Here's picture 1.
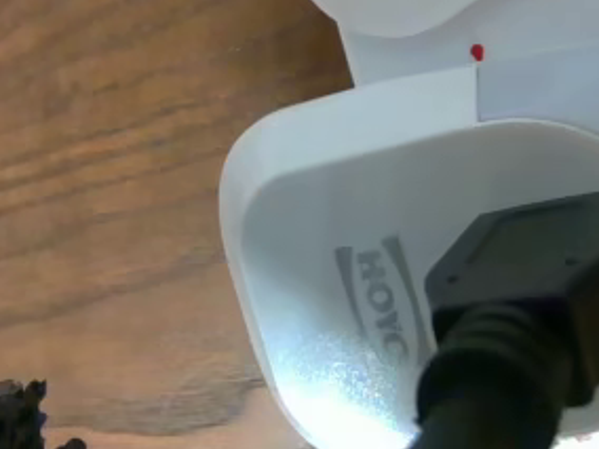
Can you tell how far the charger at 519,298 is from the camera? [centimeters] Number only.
4.3
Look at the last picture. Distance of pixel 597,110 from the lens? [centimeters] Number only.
6.8
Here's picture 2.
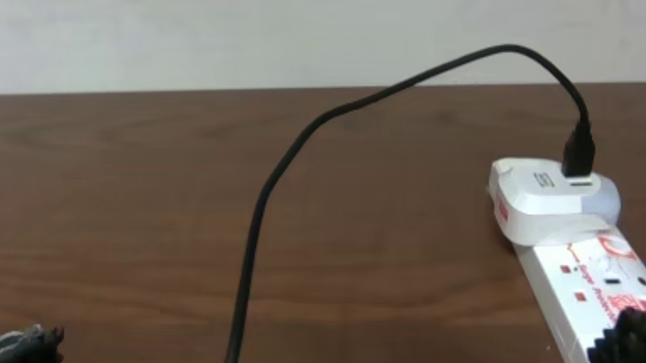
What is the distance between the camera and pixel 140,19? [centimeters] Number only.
59.2
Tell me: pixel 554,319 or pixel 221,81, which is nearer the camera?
pixel 554,319
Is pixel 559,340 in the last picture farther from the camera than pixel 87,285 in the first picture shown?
yes
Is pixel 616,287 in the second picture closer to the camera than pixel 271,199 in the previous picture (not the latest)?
no
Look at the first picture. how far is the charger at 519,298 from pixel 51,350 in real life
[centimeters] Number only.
17.0
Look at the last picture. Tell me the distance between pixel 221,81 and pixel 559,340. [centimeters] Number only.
45.7
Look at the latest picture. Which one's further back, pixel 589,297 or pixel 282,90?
pixel 282,90
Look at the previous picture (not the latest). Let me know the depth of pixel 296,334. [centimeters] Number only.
9.0
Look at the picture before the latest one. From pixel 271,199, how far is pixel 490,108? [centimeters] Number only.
2.9
